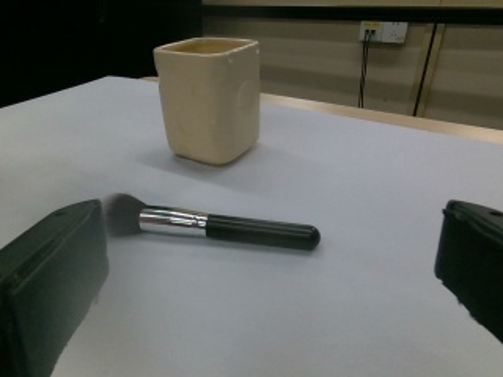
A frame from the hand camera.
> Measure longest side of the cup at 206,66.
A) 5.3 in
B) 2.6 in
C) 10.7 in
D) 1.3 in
A)
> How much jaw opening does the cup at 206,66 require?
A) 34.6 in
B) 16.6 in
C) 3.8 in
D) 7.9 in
C)
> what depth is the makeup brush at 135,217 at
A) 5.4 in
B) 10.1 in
B)
